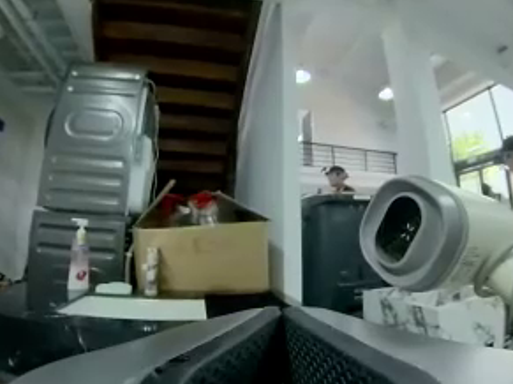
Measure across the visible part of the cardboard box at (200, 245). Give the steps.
Physical size: about 53.6 cm
Opposite edges: (135, 248), (267, 242)
Apparent size = sqrt((267 - 135)^2 + (248 - 242)^2) = 132 px
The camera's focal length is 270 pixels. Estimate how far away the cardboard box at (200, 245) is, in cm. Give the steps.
Depth = focal length * physical size / apparent size = 270 * 53.6 / 132 = 109.6 cm
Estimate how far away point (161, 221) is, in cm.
127.6
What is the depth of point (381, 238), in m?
0.159
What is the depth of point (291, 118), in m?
1.535
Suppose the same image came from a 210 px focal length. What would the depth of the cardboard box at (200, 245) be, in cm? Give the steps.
Depth = focal length * physical size / apparent size = 210 * 53.6 / 132 = 85.3 cm
